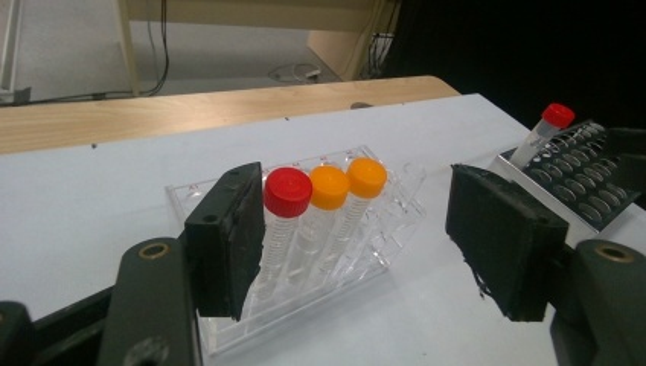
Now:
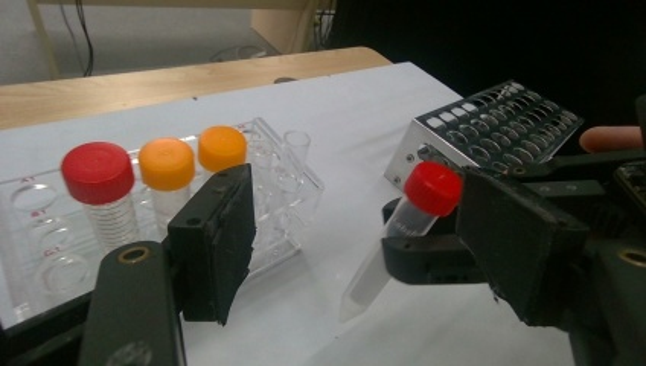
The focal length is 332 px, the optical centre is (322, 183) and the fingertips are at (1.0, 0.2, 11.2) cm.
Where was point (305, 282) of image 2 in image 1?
[393, 299]
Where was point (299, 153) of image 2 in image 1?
[410, 183]
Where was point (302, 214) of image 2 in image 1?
[400, 236]
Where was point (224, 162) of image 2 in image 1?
[370, 189]
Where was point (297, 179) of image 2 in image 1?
[404, 206]
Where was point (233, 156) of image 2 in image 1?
[377, 185]
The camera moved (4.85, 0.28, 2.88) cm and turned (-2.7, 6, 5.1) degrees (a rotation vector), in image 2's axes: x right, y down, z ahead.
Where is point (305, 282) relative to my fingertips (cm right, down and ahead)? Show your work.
In image 1: (393, 299)
Lens distortion: small
With the camera's turn undone = (393, 299) rotated by (2.7, -6, -5.1) degrees = (366, 275)
Parallax in x = 366 - 305 = 61 px
Pixels from centre = 366 - 322 = 44 px
Depth = (focal length * move right - pixels from centre * move ahead) / parallax = (332 * 4.85 - 44 * 2.88) / 61 = (1610.2 - 126.72) / 61 = 1483.48 / 61 = 24.3 cm
Right of the camera = (x - centre x) * depth / focal length = (305 - 322) * 24.3 / 332 = -1.2 cm
Down from the camera = (y - centre y) * depth / focal length = (282 - 183) * 24.3 / 332 = 7.2 cm
From the fingertips = (right, down, depth) - fingertips = (-1.2, 7.2, 24.3) - (1.0, 0.2, 11.2) = (-2.2, 7.0, 13.1) cm
Between the fingers? no
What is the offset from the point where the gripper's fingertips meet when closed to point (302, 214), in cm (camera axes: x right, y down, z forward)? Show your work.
In image 1: (400, 236)
Lens distortion: small
With the camera's turn undone = (400, 236) rotated by (2.7, -6, -5.1) degrees = (367, 214)
Parallax in x = 367 - 302 = 65 px
Pixels from centre = 367 - 322 = 45 px
Depth = (focal length * move right - pixels from centre * move ahead) / parallax = (332 * 4.85 - 45 * 2.88) / 65 = (1610.2 - 129.6) / 65 = 1480.6 / 65 = 22.8 cm
Right of the camera = (x - centre x) * depth / focal length = (302 - 322) * 22.8 / 332 = -1.4 cm
Down from the camera = (y - centre y) * depth / focal length = (214 - 183) * 22.8 / 332 = 2.1 cm
From the fingertips = (right, down, depth) - fingertips = (-1.4, 2.1, 22.8) - (1.0, 0.2, 11.2) = (-2.4, 1.9, 11.6) cm
Between the fingers? no
